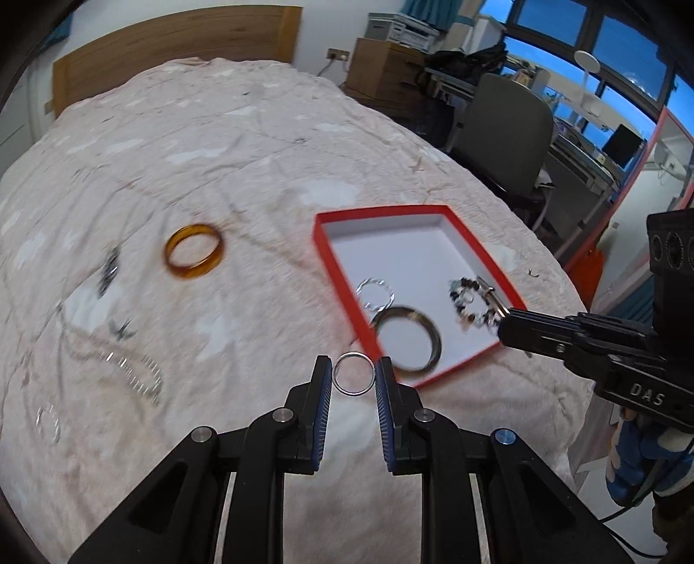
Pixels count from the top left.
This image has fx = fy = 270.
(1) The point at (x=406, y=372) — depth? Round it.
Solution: Roughly 24cm.
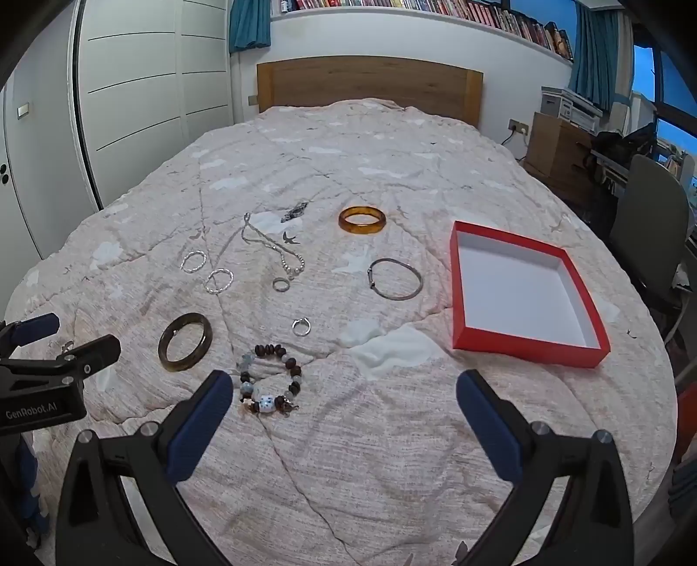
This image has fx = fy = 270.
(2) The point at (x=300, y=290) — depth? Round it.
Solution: Roughly 31cm.
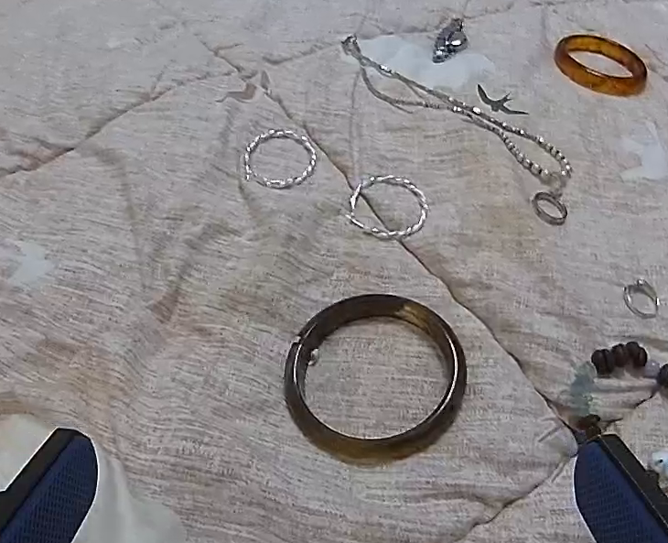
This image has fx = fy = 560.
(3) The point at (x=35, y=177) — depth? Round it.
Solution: Roughly 30cm.
